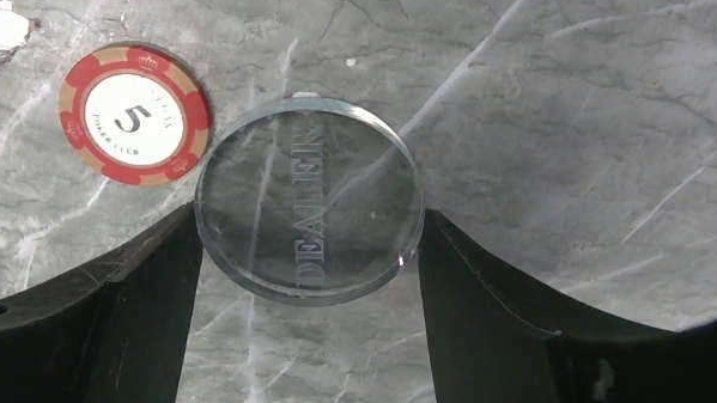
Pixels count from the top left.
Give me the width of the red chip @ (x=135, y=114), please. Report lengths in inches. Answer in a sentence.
The width of the red chip @ (x=135, y=114) is 1.6 in.

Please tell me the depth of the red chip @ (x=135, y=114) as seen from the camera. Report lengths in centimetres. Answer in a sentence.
The red chip @ (x=135, y=114) is at a depth of 13.8 cm.

